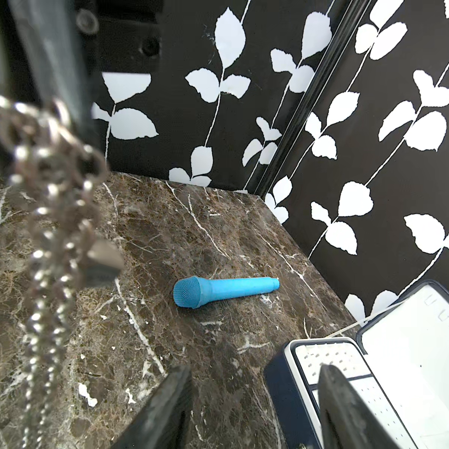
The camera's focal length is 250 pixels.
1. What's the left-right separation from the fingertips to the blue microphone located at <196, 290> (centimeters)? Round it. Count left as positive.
9
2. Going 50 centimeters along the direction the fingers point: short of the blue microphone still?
Nope.
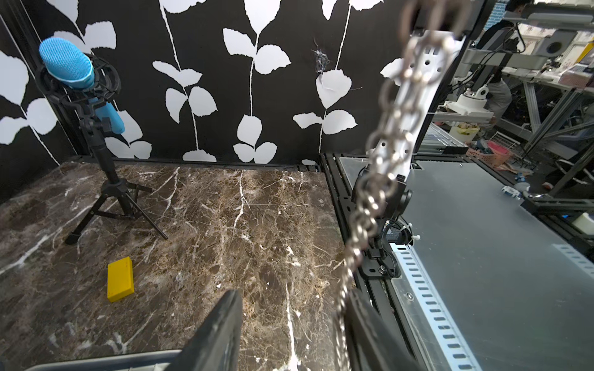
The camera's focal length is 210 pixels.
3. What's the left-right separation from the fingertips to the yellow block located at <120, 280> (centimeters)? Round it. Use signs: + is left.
26
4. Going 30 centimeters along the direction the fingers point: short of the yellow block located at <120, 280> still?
Nope.
